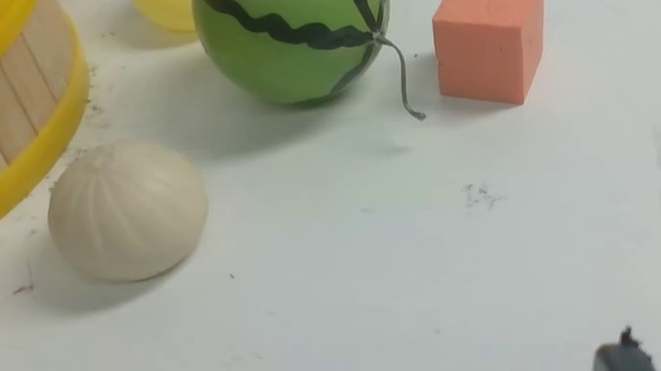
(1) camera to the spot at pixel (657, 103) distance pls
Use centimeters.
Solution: 33.2 centimeters.
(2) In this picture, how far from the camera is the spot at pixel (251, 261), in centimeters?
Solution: 31.3 centimeters.
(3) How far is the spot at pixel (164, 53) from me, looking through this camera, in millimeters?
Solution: 415 millimeters.
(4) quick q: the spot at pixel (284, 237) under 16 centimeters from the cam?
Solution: No.
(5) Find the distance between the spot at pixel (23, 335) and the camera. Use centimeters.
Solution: 30.8 centimeters.
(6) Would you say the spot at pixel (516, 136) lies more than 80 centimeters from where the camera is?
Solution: No.
